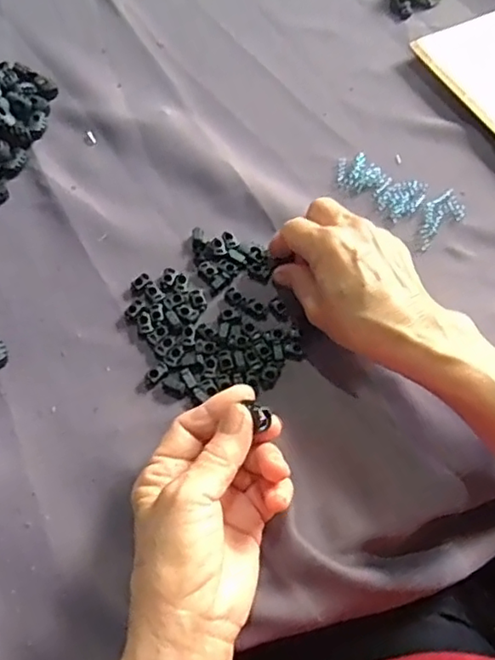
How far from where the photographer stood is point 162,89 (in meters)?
0.50

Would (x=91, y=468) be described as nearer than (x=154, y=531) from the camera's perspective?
No

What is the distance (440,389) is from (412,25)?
38.5 cm

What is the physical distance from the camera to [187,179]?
45.0cm

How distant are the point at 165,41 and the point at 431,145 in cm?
25.4

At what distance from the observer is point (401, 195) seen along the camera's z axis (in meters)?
0.44

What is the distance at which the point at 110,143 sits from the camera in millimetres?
467

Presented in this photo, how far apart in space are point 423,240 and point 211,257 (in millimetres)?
154

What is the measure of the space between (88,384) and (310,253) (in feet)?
0.53

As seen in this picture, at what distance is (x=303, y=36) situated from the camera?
52.6cm

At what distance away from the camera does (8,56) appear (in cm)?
51.3

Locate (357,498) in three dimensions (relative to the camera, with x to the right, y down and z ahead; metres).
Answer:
(0.062, 0.095, 0.346)

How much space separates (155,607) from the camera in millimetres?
267

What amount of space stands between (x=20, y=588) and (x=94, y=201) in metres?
0.26

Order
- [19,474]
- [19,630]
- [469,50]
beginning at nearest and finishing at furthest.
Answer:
[19,630] < [19,474] < [469,50]

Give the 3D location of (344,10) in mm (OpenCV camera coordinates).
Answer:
(91, -299, 540)

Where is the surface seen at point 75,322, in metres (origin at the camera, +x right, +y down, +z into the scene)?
(-0.114, -0.005, 0.397)

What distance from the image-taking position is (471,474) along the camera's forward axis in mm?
351

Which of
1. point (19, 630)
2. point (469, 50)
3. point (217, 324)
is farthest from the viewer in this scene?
point (469, 50)

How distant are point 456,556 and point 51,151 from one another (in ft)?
1.33

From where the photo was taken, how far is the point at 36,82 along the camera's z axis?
1.592ft

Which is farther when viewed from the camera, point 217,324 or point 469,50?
point 469,50

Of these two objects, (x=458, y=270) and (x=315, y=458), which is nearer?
(x=315, y=458)
